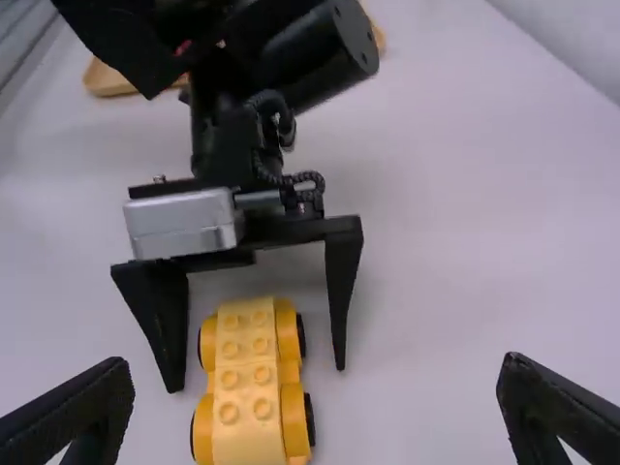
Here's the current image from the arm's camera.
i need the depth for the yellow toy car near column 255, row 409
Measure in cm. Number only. 17.9
